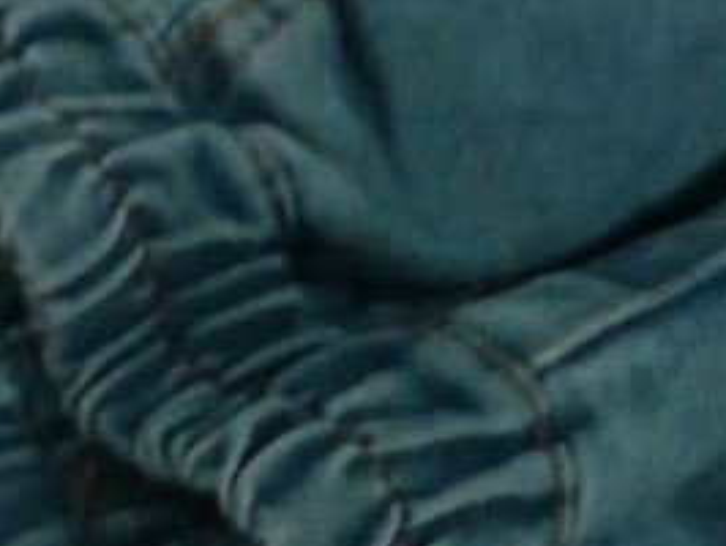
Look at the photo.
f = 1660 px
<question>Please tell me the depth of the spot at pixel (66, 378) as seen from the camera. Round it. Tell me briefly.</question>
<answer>About 21cm from the camera.</answer>
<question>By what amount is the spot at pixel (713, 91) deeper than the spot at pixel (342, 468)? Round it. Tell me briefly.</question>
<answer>10cm farther.</answer>
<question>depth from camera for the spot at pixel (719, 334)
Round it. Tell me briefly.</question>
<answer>26cm, roughly.</answer>
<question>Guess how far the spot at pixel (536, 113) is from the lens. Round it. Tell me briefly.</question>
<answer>It's 28cm away.</answer>
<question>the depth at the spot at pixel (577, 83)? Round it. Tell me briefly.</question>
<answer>About 29cm.</answer>
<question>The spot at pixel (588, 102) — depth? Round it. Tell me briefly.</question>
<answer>Maybe 28cm.</answer>
